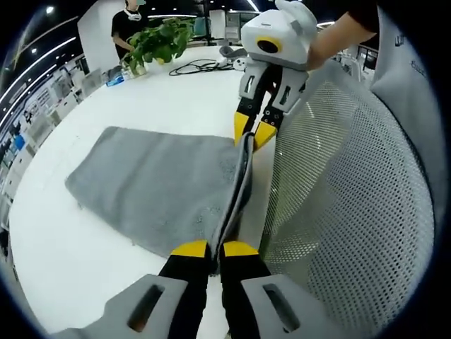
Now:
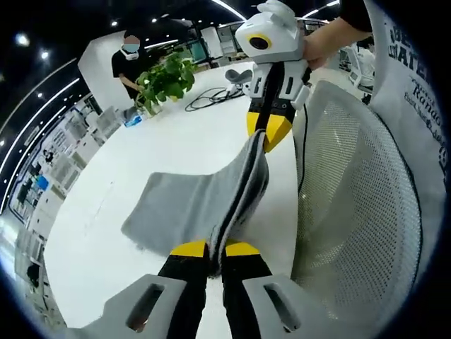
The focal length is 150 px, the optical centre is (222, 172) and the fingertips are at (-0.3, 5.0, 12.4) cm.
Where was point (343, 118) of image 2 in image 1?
[338, 98]
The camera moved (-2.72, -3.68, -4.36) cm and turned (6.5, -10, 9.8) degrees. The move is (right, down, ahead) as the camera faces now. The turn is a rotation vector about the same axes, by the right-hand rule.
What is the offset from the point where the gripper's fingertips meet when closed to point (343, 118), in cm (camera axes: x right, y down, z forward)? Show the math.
In image 1: (338, 98)
Lens distortion: too large to triangulate
Depth ≈ 18.4 cm
Right of the camera ≈ 21.2 cm
Down from the camera ≈ -9.3 cm
Offset = (right, down, depth) - fingertips = (21.2, -9.3, 18.4) - (-0.3, 5.0, 12.4) = (21.5, -14.3, 6.0) cm
Is that point where the fingertips would close? no
